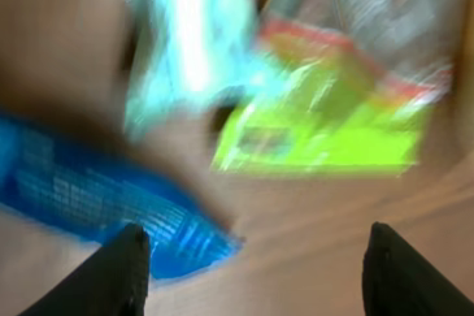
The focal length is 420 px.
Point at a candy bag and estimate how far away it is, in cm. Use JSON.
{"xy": [362, 11], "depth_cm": 20.0}
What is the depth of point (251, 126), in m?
0.231
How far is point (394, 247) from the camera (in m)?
0.077
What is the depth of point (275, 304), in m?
0.309
